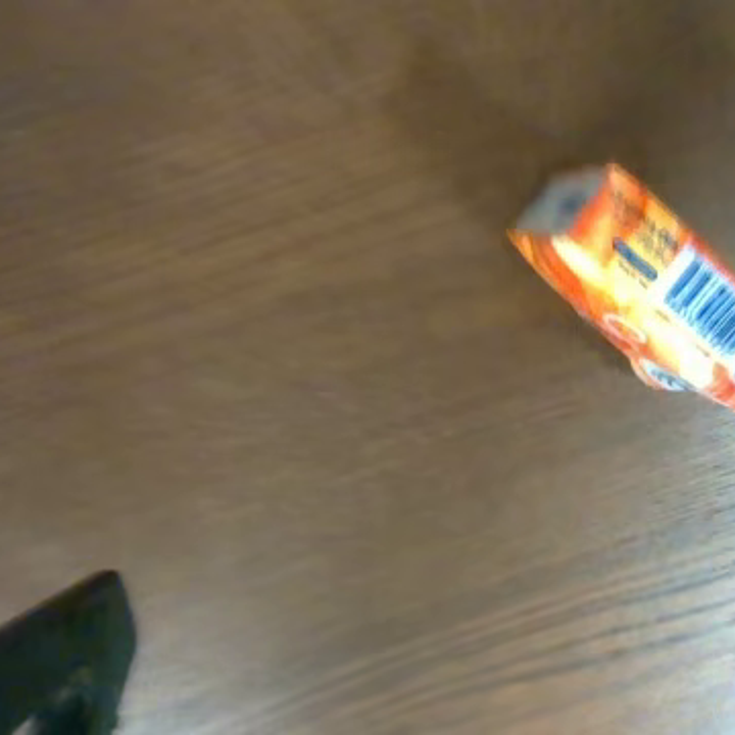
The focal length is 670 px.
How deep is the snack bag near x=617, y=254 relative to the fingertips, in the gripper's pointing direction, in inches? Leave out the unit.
3.2
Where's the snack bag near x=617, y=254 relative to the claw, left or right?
right
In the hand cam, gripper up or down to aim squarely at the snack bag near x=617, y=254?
up
